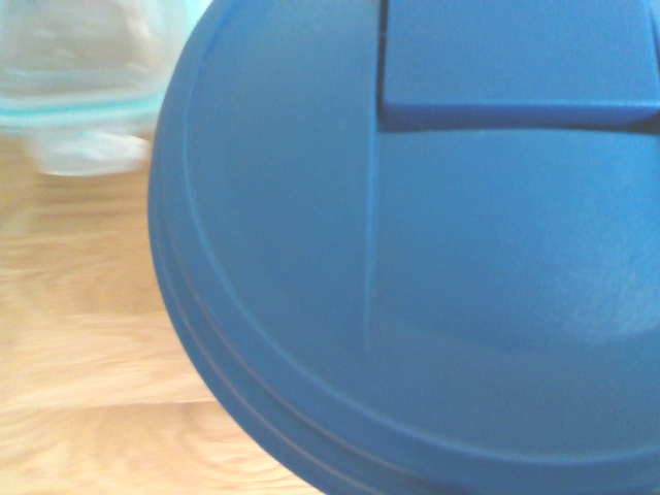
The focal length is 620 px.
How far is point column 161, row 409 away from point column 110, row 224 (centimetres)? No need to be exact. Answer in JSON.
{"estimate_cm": 11}
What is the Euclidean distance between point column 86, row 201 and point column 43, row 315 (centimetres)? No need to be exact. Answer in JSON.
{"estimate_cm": 7}
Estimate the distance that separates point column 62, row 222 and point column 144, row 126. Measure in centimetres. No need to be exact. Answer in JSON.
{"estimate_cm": 8}
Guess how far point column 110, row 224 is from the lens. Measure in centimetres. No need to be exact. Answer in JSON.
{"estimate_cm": 36}
